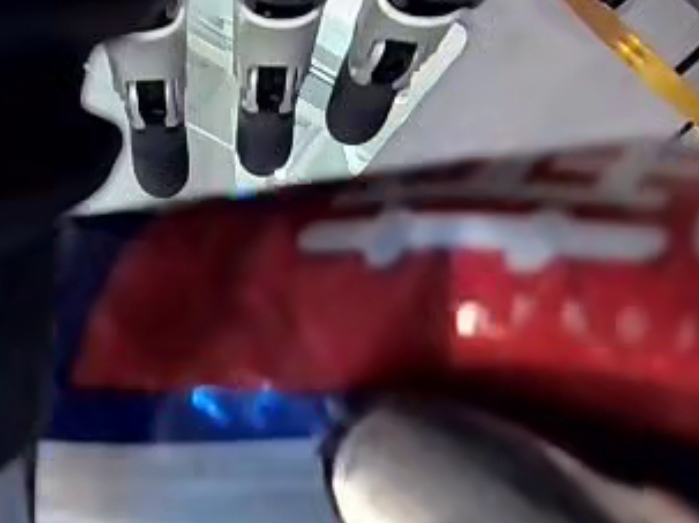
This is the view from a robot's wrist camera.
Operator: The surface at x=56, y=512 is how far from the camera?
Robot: approx. 10.1 cm
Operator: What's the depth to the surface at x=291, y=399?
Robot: approx. 9.6 cm
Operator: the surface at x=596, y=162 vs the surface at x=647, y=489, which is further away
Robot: the surface at x=596, y=162
